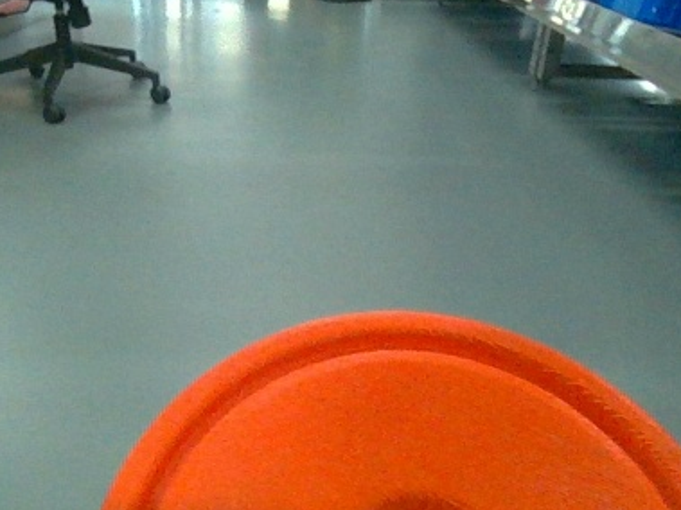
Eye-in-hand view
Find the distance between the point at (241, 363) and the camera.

0.071 m

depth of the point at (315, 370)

0.071 m

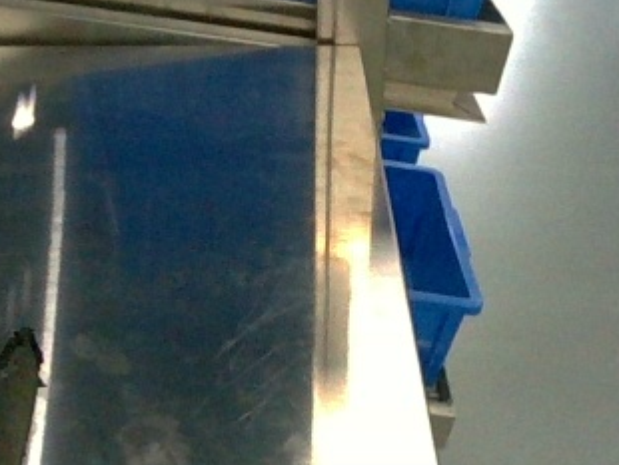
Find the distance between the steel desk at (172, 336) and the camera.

0.406 m

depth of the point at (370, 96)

0.744 m

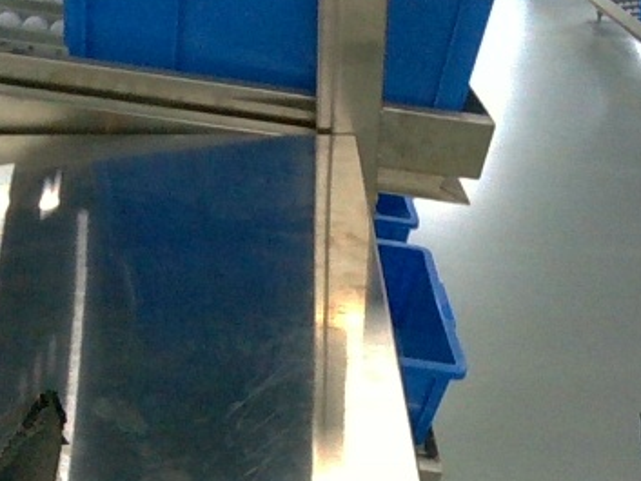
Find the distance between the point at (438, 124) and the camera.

0.800 m

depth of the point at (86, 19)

0.783 m

